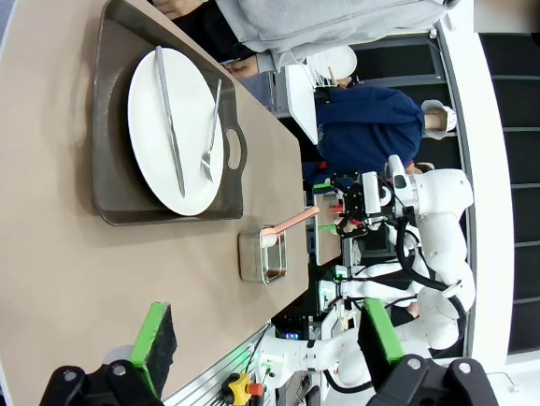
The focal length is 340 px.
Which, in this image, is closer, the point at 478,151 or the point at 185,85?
the point at 185,85

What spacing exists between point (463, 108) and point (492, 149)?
2.030 ft

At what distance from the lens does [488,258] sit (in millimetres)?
3458

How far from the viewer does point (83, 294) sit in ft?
1.028

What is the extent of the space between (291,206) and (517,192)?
146.51 inches

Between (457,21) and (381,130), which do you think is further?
(457,21)

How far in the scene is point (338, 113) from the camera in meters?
2.026

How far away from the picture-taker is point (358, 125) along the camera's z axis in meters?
1.991

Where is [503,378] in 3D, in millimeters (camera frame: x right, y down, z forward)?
(2763, 2021, 2932)

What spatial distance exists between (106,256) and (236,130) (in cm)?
41.8

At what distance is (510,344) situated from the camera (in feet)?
10.763

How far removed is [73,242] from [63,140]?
10.7cm

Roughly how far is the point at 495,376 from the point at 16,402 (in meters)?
4.493

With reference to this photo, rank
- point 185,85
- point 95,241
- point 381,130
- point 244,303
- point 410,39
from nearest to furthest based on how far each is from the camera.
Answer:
point 95,241
point 185,85
point 244,303
point 381,130
point 410,39

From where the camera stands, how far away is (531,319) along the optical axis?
3214mm

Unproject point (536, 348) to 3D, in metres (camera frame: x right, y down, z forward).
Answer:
(3.490, 1.840, 3.130)

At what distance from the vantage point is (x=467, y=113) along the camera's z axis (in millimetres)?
3613

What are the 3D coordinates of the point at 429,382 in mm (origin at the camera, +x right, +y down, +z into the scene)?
(54, 59, 94)

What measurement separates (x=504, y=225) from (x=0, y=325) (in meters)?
4.427

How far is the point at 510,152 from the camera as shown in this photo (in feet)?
11.220

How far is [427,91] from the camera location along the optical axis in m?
4.020

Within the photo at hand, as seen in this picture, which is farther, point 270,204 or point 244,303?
point 270,204

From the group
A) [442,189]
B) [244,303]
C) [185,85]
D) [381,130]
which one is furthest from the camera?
[381,130]
